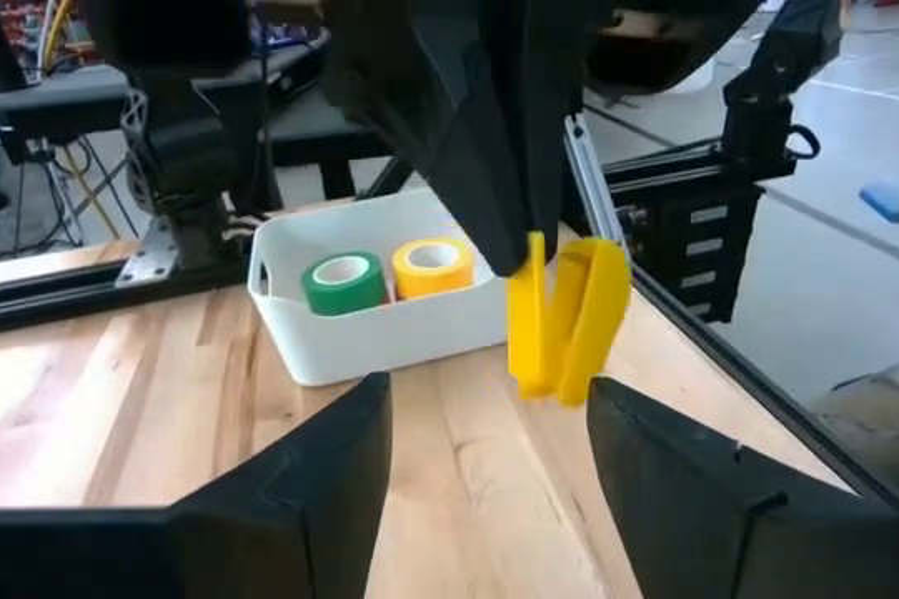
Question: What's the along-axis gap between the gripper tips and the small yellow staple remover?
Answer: around 0.029 m

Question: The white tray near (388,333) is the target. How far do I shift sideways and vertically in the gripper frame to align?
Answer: 0.048 m to the left, 0.089 m down

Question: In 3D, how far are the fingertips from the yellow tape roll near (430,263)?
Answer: around 0.319 m

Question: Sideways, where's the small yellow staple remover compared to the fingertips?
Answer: 0.021 m to the right

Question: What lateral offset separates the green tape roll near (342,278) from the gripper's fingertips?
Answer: 0.088 m to the left

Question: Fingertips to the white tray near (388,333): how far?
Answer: around 0.264 m

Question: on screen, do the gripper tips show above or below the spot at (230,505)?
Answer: above

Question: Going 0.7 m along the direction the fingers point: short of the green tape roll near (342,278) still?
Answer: no

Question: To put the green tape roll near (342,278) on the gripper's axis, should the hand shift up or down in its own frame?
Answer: down

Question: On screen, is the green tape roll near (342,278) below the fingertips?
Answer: no

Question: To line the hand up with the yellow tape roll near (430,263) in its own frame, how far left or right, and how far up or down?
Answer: 0.021 m to the left, 0.059 m down

